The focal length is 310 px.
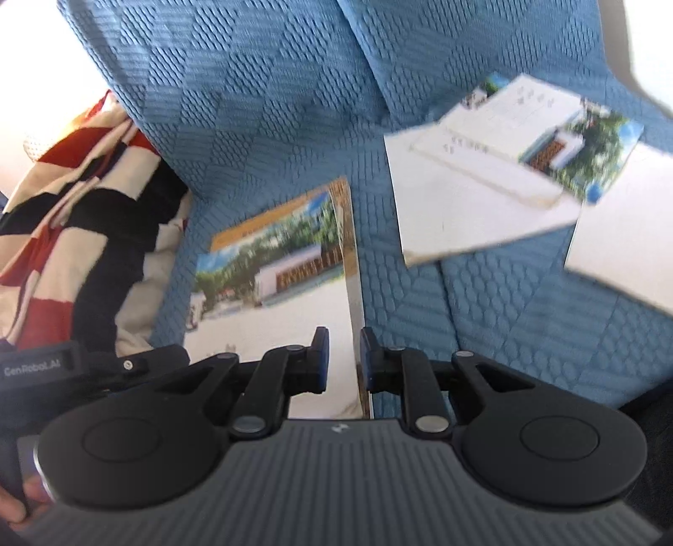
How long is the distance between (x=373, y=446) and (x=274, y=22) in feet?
1.317

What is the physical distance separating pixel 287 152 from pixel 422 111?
0.195 meters

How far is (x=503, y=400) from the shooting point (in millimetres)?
61

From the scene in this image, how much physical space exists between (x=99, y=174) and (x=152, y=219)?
129 mm

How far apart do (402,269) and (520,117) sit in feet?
0.747

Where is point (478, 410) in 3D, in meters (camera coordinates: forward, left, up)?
(0.061, -0.032, -0.034)

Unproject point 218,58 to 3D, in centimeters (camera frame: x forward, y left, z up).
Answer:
(31.2, 15.8, 26.3)

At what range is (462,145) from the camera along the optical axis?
0.295 metres

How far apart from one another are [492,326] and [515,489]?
17.2 cm

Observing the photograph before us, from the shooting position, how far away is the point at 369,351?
10.1 centimetres

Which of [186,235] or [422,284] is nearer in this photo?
[422,284]

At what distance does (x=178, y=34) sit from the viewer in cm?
27.7

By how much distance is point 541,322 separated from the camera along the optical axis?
0.177 meters

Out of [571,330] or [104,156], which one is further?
[104,156]

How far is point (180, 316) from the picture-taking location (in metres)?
0.336

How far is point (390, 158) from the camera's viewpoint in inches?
13.03

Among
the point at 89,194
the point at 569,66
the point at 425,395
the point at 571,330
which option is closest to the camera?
the point at 425,395

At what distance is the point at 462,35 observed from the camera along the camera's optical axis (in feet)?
0.909

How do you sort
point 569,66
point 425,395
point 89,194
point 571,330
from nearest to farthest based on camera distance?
point 425,395, point 571,330, point 569,66, point 89,194

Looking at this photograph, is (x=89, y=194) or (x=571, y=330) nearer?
(x=571, y=330)

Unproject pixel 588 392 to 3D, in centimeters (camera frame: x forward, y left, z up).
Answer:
(13.6, -15.2, -8.0)

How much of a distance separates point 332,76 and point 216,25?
0.165 m

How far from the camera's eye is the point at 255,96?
0.362 meters
